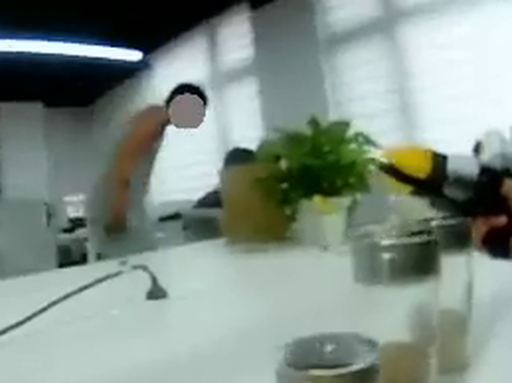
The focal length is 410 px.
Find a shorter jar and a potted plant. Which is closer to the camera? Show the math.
Shorter jar: at (327, 374), depth ~ 14.0 cm
Potted plant: at (315, 174), depth ~ 112.6 cm
Depths: 14.0 < 112.6
Answer: shorter jar
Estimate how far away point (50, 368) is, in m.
0.386
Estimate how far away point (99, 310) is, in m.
0.621
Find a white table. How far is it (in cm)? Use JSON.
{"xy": [28, 376], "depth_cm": 36.2}
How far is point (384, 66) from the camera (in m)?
2.540
